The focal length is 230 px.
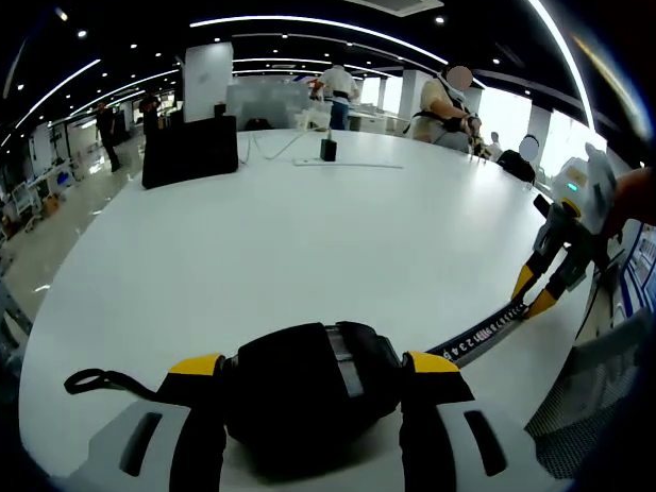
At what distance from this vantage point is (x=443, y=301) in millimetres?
213

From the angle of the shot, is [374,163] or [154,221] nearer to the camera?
[154,221]

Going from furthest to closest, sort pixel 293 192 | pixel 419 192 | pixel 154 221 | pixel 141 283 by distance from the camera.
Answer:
pixel 419 192
pixel 293 192
pixel 154 221
pixel 141 283

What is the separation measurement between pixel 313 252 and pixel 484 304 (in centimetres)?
21.4

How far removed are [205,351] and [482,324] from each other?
0.838 ft

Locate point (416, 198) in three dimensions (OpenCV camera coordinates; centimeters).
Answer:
(18.0, -9.8, 42.8)

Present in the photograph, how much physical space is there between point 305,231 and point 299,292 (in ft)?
0.339

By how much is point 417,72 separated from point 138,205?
6.922 m

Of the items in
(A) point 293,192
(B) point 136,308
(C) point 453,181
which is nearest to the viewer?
(B) point 136,308

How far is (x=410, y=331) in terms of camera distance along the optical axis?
0.598 ft

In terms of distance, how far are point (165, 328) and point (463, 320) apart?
11.19 inches

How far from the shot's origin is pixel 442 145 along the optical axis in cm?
135.2

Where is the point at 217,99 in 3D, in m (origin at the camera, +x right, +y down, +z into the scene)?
(-2.283, -3.113, 3.584)

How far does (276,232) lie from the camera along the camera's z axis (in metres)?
0.280

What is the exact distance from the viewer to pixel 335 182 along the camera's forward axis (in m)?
0.441

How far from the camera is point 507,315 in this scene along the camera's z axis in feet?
0.616

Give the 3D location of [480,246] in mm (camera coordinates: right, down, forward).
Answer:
(251, -2, 311)

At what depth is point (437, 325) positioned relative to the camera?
0.188 meters

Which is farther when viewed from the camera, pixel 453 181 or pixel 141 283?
pixel 453 181

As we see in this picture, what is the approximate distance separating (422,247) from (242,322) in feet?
0.787

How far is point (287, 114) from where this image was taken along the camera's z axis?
1.049 meters

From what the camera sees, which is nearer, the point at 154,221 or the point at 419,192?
the point at 154,221

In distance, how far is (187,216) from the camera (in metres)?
0.293
